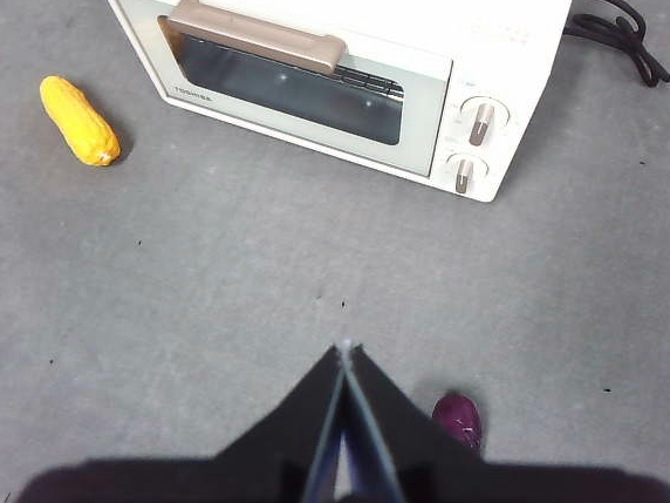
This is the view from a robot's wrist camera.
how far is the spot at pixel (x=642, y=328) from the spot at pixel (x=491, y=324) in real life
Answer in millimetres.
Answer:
138 millimetres
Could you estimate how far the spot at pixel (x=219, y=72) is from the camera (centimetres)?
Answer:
49.0 centimetres
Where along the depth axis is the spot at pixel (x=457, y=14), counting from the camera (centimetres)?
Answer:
36.7 centimetres
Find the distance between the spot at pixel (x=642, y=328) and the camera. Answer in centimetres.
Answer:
48.2 centimetres
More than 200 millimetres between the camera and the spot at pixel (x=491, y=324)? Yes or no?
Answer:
Yes
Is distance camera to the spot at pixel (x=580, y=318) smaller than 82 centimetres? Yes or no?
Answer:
Yes
